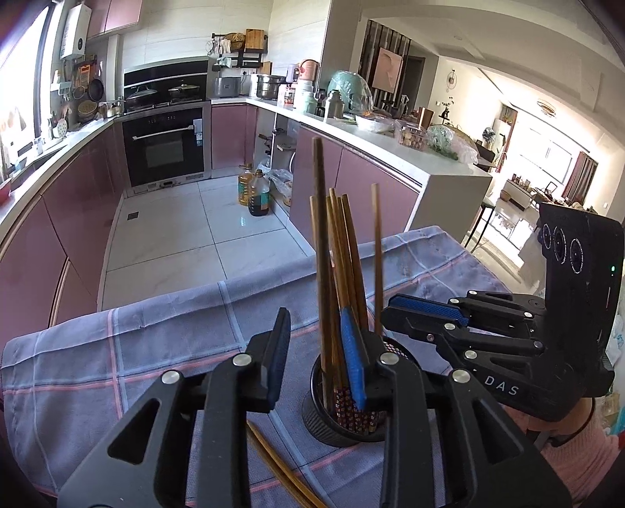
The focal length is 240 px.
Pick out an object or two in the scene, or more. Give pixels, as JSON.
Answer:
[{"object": "round black wire-mesh cup", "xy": [313, 414]}]

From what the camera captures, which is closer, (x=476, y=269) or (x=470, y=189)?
(x=476, y=269)

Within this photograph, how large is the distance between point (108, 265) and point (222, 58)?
7.124ft

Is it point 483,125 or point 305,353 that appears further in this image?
point 483,125

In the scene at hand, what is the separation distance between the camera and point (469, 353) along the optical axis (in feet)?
0.319

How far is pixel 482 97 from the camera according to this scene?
354.6cm

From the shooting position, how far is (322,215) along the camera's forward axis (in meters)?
0.148

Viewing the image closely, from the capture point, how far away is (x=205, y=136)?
1.841m

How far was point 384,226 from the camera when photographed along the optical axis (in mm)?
824

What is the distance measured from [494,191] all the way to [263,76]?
4370 millimetres

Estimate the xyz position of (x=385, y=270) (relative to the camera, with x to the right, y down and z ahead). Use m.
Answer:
(0.114, 0.029, 0.377)

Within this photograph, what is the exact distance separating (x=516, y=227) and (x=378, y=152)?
12.994ft

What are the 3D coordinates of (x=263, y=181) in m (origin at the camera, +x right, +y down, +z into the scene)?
(-0.378, -0.518, 1.678)

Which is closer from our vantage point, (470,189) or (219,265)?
(470,189)

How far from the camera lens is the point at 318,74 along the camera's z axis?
1365mm

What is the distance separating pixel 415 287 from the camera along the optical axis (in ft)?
1.182

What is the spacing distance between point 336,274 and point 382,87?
388.9cm

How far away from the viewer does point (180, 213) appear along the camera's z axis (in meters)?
1.666
